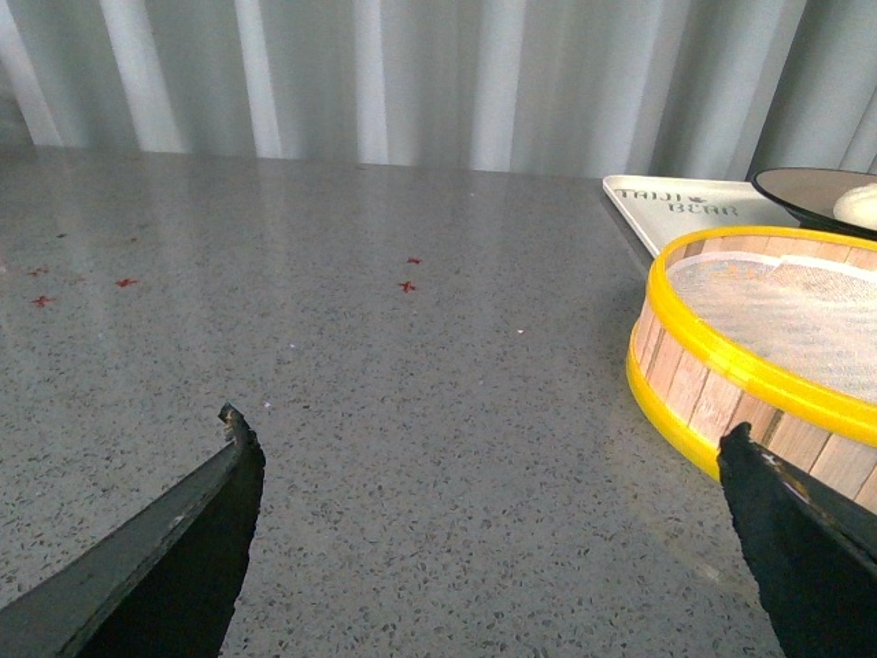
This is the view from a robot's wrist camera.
**What is the Euclidean distance from the gripper fingertips to the steamer basket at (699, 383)? I need it in centimeters. Answer in a sentence.**
The steamer basket is 19.4 centimetres away.

